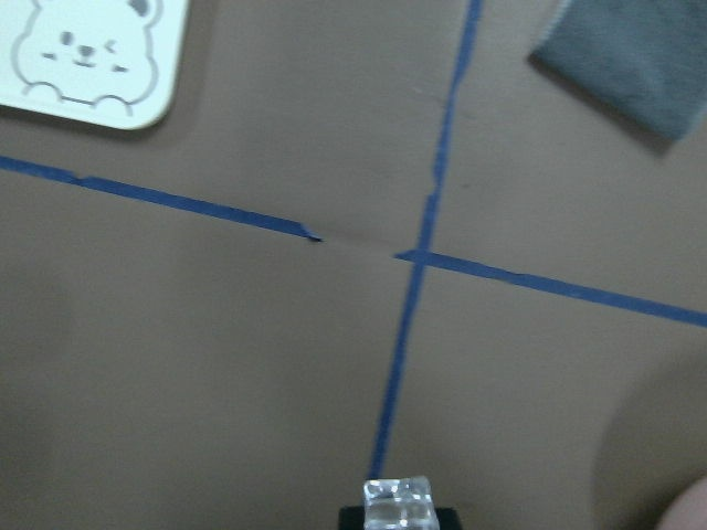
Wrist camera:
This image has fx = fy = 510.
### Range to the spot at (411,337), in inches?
14.4 in

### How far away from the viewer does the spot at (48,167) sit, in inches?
15.0 in

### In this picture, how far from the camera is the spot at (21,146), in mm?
383 mm

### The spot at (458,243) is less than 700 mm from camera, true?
yep

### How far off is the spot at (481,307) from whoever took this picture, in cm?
36.2 cm

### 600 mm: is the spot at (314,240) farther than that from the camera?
nope

